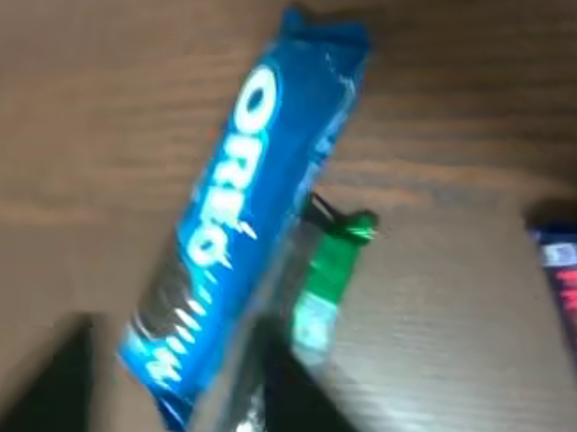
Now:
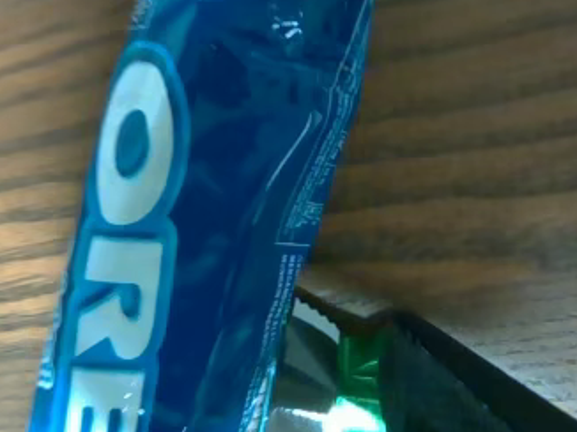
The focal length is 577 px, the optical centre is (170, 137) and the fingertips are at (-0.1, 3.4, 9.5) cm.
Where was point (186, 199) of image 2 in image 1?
[274, 130]
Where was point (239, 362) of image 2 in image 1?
[282, 199]
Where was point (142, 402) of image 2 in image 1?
[238, 206]
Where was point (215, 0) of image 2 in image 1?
[301, 50]
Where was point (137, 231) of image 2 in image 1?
[250, 135]
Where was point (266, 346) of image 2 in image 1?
[295, 202]
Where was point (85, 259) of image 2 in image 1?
[225, 140]
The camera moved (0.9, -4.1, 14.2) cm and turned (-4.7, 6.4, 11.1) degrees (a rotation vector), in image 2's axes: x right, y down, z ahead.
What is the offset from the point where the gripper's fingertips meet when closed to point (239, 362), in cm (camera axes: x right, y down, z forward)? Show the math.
Match in image 1: (282, 199)
Lens distortion: small
Without the rotation = (282, 199) rotated by (4.7, -6.4, -11.1) degrees = (221, 135)
Parallax in y = 135 - 362 = -227 px
Pixels from centre = 135 - 137 = -2 px
Depth = (focal length · move down - pixels from centre · move ahead) / parallax = (577 · (-4.1) - (-2) · 14.2) / (-227) = (-2365.7 - (-28.4)) / (-227) = -2337.3 / (-227) = 10.3 cm
Right of the camera = (x - centre x) · depth / focal length = (239 - 170) · 10.3 / 577 = 1.2 cm
Down from the camera = (y - centre y) · depth / focal length = (362 - 137) · 10.3 / 577 = 4.0 cm
Offset = (right, down, depth) - fingertips = (1.2, 4.0, 10.3) - (-0.1, 3.4, 9.5) = (1.3, 0.6, 0.8) cm
Between the fingers? yes
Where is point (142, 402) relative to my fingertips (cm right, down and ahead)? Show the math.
Match in image 1: (238, 206)
Lens distortion: small
Without the rotation = (238, 206) rotated by (4.7, -6.4, -11.1) degrees = (181, 150)
Parallax in y = 150 - 402 = -252 px
Pixels from centre = 150 - 137 = 13 px
Depth = (focal length · move down - pixels from centre · move ahead) / parallax = (577 · (-4.1) - 13 · 14.2) / (-252) = (-2365.7 - 184.6) / (-252) = -2550.3 / (-252) = 10.1 cm
Right of the camera = (x - centre x) · depth / focal length = (142 - 170) · 10.1 / 577 = -0.5 cm
Down from the camera = (y - centre y) · depth / focal length = (402 - 137) · 10.1 / 577 = 4.6 cm
Offset = (right, down, depth) - fingertips = (-0.5, 4.6, 10.1) - (-0.1, 3.4, 9.5) = (-0.4, 1.2, 0.6) cm
Between the fingers? maybe
